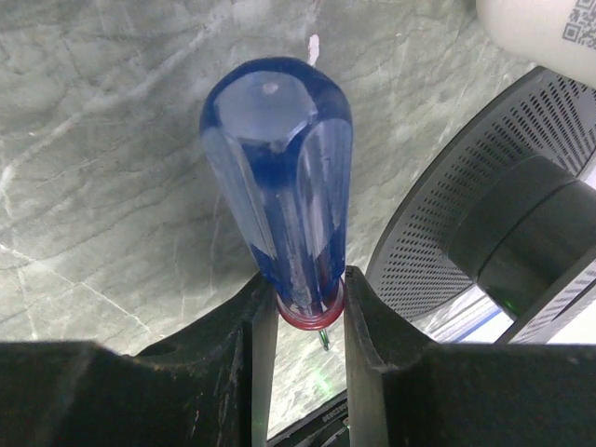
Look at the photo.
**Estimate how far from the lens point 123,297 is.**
12.1 cm

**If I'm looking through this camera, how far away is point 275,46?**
9.3 cm

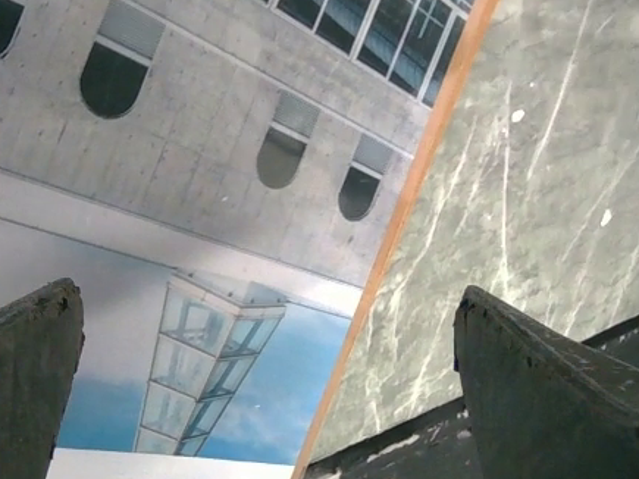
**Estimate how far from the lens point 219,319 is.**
21.1 cm

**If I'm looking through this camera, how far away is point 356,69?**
21.6 cm

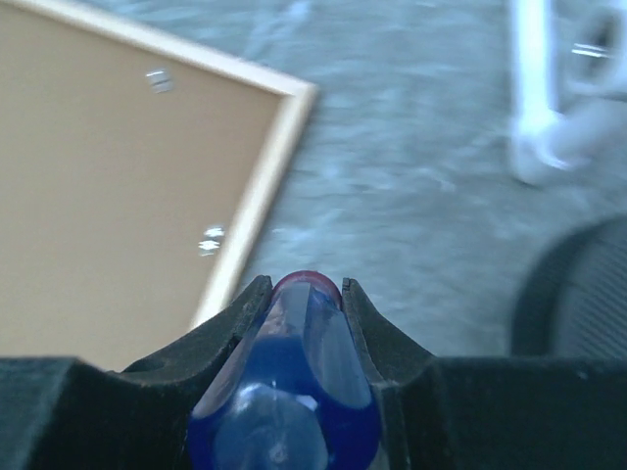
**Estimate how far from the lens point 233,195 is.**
30.9 cm

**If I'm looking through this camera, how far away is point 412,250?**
30.8 cm

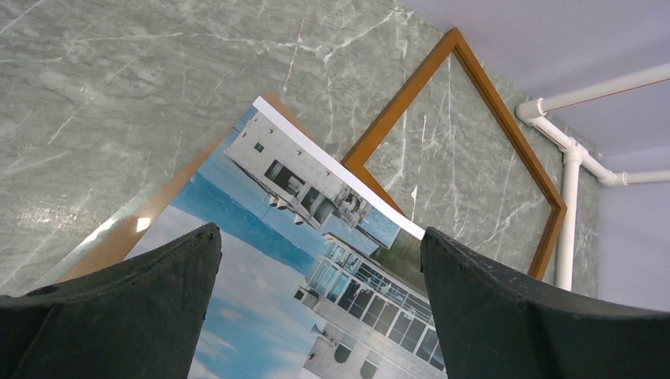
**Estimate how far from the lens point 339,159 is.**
43.0 cm

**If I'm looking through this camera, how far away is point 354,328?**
40.9 cm

